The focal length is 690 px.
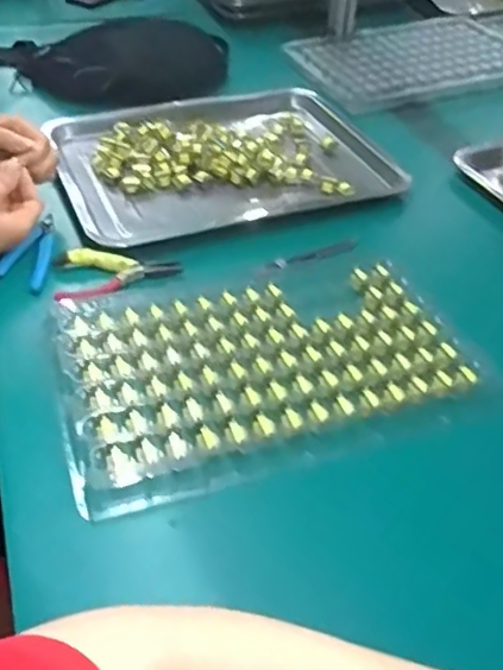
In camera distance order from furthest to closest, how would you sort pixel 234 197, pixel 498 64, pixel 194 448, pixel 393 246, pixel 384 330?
pixel 498 64 → pixel 234 197 → pixel 393 246 → pixel 384 330 → pixel 194 448

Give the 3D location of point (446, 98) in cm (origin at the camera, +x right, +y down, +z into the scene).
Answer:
(27.0, -32.9, 95.7)

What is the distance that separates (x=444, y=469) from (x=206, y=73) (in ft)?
2.474

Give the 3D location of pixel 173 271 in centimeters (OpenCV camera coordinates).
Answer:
(-7.6, -6.1, 65.7)

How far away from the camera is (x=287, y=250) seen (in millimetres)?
691

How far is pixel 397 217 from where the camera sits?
2.441ft

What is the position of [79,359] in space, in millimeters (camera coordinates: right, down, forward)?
(-139, 20, 548)

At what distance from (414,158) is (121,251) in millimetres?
402

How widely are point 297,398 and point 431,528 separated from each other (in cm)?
13.7

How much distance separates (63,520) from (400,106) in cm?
73.2

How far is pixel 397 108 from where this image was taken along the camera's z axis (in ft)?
3.092

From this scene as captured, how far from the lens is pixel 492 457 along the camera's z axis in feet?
1.759

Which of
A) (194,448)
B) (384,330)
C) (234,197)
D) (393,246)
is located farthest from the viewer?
(234,197)

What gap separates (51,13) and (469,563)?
109.0cm

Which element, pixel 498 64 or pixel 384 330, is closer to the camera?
pixel 384 330

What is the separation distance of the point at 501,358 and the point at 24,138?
0.477 meters

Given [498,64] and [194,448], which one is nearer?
[194,448]

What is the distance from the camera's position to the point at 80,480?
471 millimetres

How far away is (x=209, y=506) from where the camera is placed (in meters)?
0.491

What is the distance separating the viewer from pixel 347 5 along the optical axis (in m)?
1.047

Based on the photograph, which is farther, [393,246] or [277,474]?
[393,246]

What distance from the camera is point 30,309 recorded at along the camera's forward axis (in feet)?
1.981

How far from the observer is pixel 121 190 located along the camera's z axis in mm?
757
